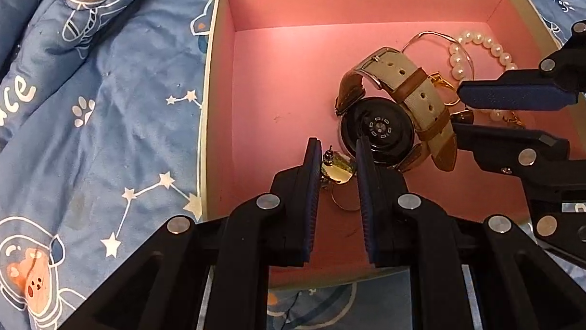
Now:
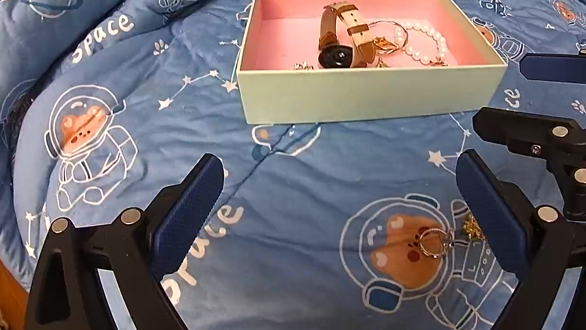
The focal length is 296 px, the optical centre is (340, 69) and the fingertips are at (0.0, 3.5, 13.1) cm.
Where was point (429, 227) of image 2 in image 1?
out of view
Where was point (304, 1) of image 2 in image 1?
[302, 2]
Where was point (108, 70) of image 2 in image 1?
[22, 184]
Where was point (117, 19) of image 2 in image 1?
[13, 84]
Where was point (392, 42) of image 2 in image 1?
[448, 79]
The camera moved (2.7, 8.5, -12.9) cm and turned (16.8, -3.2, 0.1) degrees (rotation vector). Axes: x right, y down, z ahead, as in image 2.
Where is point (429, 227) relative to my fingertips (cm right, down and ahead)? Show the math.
In image 1: out of view, so can't triangulate
Depth ≈ 15.0 cm
Right of the camera ≈ 5.2 cm
Down from the camera ≈ 9.3 cm
Offset = (right, down, depth) − fingertips = (5.2, 9.3, 15.0) − (0.0, 3.5, 13.1) = (5.2, 5.8, 1.9) cm
Would the fingertips close on that exact spot? no
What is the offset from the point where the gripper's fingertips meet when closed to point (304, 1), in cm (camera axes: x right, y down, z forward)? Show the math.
In image 1: (302, 2)
Lens distortion: small
Corrected for the turn = (302, 2) rotated by (-16.8, 3.2, -0.1) degrees = (319, 90)
Disparity in y = 90 − 1 = 89 px
Pixels from centre = 90 − 69 = 21 px
Depth = (focal length × move down − pixels from centre × move ahead) ÷ disparity = (296 × 8.5 − 21 × (-12.9)) ÷ 89 = (2516 − (-270.9)) ÷ 89 = 2786.9 ÷ 89 = 31.3 cm
Right of the camera = (x − centre x) × depth ÷ focal length = (304 − 340) × 31.3 ÷ 296 = -3.8 cm
Down from the camera = (y − centre y) × depth ÷ focal length = (1 − 69) × 31.3 ÷ 296 = -7.2 cm
Offset = (right, down, depth) − fingertips = (-3.8, -7.2, 31.3) − (0.0, 3.5, 13.1) = (-3.8, -10.7, 18.2) cm
Would the fingertips close on that exact spot? no
